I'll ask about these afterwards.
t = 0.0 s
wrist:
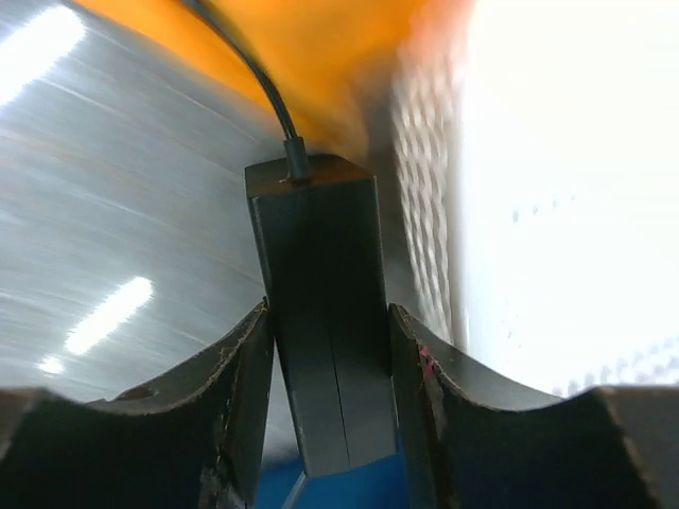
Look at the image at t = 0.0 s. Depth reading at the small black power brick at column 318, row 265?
13 centimeters
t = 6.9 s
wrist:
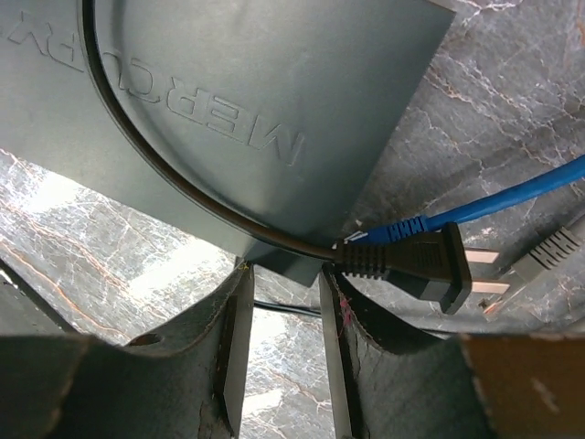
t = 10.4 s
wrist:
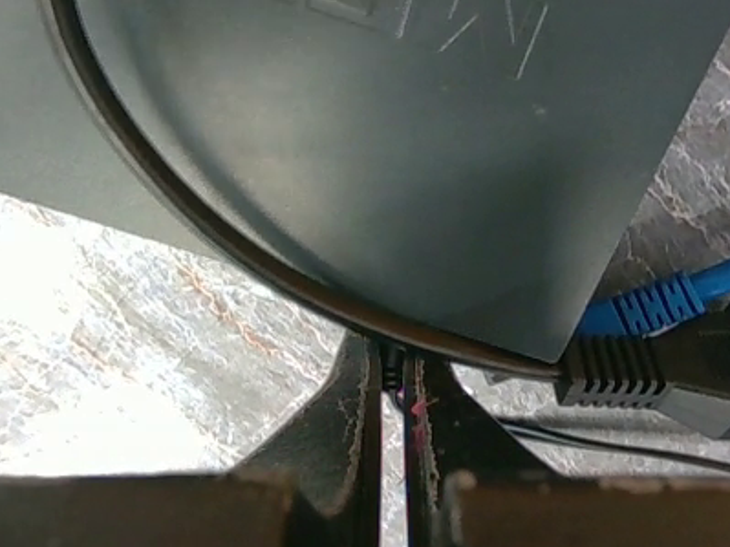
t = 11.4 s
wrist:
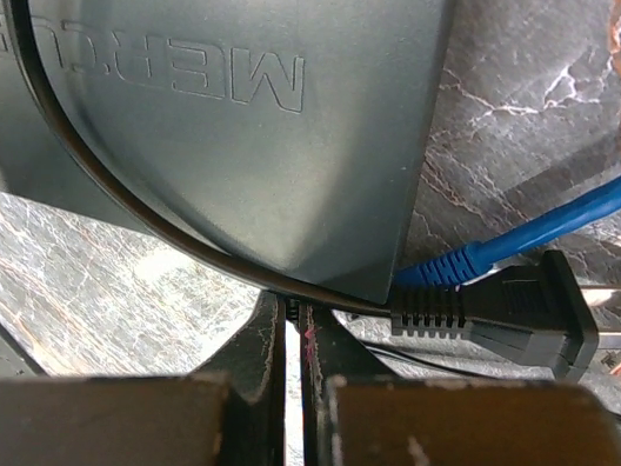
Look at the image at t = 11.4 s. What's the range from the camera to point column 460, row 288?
12 centimeters
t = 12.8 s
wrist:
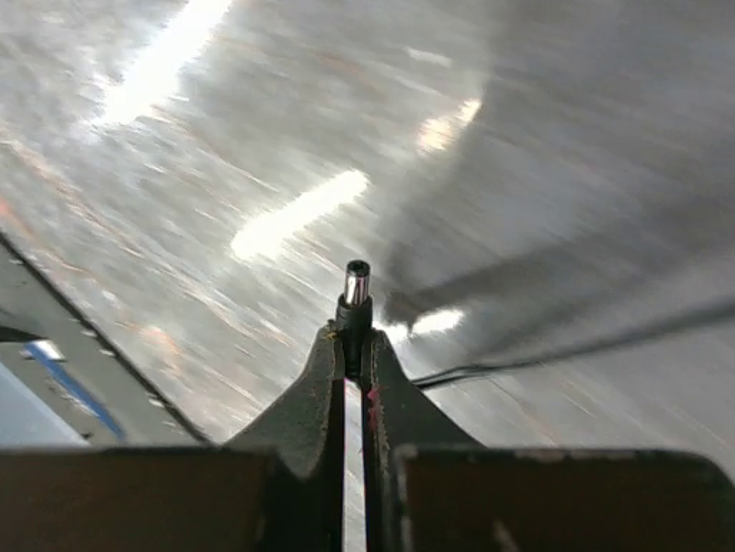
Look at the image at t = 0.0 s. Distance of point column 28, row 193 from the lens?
14 centimeters
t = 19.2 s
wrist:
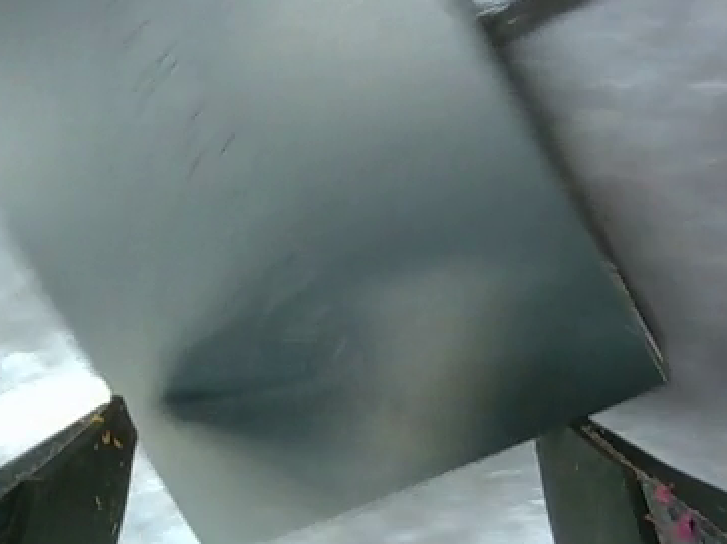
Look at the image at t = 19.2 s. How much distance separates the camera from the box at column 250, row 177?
14 centimeters
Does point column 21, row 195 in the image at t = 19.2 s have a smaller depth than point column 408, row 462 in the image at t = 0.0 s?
no
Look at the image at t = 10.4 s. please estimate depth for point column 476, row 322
12 centimeters
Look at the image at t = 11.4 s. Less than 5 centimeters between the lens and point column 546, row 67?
no
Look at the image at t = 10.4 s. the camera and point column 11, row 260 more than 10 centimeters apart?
yes
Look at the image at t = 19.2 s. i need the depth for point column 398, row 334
14 centimeters
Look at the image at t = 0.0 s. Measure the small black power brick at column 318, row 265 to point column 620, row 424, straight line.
10 centimeters
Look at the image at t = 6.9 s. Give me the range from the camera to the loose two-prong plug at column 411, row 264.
12 centimeters
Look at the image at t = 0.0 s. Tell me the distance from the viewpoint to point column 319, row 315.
13 centimeters
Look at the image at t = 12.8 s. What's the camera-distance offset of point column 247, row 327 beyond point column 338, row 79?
7 centimeters
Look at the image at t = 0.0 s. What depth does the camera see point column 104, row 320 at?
17 centimeters
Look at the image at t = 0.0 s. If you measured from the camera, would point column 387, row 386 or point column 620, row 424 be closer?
point column 620, row 424
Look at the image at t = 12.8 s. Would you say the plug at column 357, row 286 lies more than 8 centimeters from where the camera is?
yes
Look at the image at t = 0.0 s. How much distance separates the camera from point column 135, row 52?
14 centimeters
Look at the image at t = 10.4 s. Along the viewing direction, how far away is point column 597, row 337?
13 centimeters
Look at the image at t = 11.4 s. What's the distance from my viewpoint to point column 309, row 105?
9 centimeters
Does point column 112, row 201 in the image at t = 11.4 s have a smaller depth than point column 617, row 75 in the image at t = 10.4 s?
no
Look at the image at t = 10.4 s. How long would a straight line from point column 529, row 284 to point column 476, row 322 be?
1 centimeter
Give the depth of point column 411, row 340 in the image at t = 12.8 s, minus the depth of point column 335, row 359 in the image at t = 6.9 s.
6 centimeters
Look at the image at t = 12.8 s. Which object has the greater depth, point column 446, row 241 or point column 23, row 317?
point column 23, row 317
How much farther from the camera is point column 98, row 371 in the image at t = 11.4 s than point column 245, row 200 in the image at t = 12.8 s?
9 centimeters
